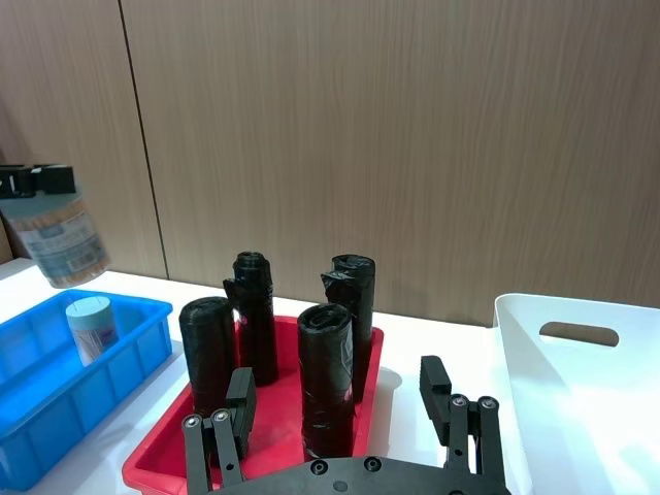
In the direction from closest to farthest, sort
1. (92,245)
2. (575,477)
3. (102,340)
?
(92,245) < (575,477) < (102,340)

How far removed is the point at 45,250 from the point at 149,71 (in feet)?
1.455

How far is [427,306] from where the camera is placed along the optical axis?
62.5 cm

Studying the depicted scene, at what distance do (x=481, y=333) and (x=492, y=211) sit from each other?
18.1 centimetres

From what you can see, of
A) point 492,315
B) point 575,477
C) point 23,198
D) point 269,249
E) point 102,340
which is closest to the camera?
point 23,198

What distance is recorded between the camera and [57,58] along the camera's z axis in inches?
25.99

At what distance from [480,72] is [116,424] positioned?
57.8 centimetres

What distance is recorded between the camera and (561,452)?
15.50 inches

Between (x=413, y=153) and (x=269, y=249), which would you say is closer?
(x=413, y=153)

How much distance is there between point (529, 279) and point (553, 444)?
0.740 ft

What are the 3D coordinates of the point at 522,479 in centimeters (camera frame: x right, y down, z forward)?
(12.1, 14.5, 25.2)

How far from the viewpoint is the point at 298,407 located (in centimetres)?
45.1

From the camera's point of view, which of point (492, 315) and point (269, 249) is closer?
point (492, 315)

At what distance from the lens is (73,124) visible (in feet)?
2.294

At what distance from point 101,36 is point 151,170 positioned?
213 mm

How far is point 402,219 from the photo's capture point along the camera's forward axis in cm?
58.4

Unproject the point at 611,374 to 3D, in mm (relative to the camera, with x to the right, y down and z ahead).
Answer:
(313, 141, 446)

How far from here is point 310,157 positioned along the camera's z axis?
594 mm

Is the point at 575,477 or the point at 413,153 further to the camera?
the point at 413,153

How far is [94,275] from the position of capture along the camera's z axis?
0.311m

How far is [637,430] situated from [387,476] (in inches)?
17.79

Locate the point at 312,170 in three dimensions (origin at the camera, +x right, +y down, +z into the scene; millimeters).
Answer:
(-23, -114, 600)

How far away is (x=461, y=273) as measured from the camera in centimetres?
58.7
